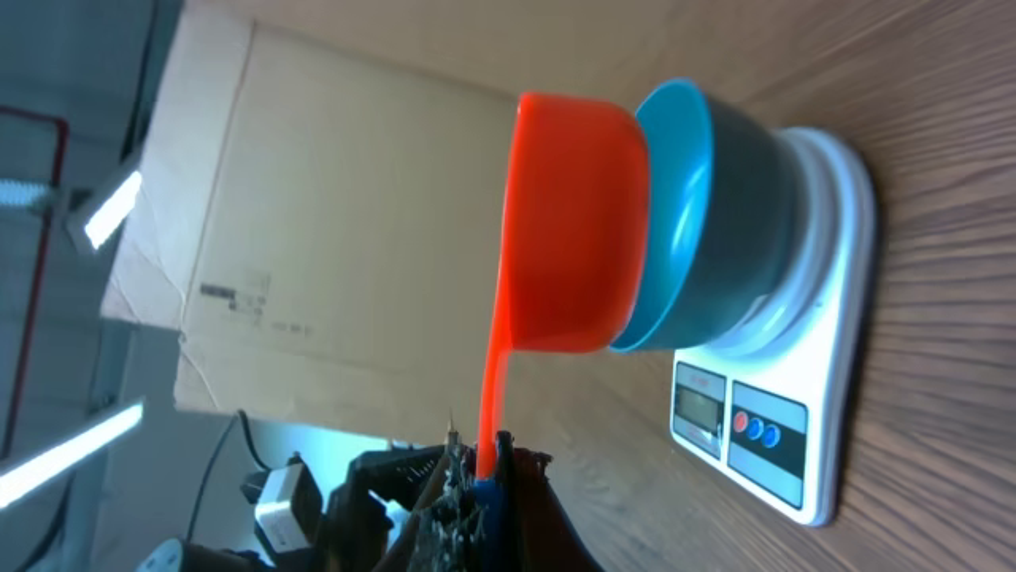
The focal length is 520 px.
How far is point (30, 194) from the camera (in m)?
2.762
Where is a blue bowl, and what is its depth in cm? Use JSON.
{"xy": [721, 167], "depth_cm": 24.2}
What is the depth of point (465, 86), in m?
1.019
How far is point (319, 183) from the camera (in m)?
1.034
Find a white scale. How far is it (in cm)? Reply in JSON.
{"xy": [764, 380], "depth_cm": 29.9}
